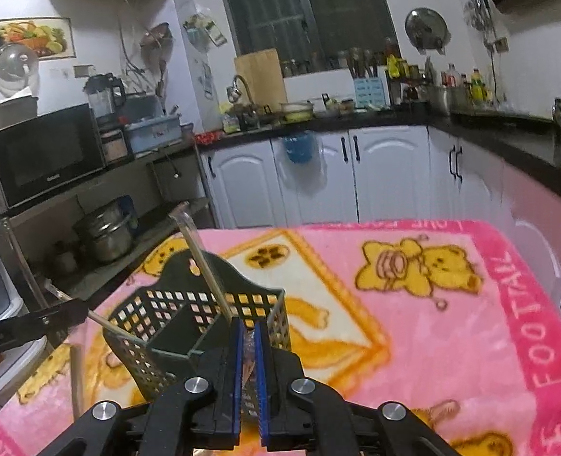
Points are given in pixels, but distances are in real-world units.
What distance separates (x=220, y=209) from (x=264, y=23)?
1.508 metres

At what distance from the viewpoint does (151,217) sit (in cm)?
156.0

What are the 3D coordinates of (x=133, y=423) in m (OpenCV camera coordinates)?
(-0.038, 0.052, 0.058)

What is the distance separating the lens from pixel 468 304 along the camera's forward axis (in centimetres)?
33.8

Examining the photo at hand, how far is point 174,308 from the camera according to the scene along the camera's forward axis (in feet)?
0.988

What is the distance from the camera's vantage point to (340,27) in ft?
5.556

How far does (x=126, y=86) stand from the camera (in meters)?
1.507

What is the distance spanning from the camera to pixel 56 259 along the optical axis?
0.947 meters

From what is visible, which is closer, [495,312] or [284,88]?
[495,312]

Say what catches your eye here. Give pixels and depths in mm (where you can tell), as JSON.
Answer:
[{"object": "dark countertop", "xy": [539, 146]}, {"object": "dark green perforated utensil caddy", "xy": [174, 323], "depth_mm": 265}]

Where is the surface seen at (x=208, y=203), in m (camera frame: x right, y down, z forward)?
(-0.414, -0.143, 1.665)

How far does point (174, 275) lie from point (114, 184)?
1.450 m

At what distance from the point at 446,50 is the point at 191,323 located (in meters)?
2.102

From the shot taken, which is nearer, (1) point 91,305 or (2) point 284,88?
(1) point 91,305

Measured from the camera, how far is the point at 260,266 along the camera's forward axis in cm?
54.0

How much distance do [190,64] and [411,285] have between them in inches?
77.19

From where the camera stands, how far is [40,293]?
0.679 m

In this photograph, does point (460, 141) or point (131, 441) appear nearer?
point (131, 441)
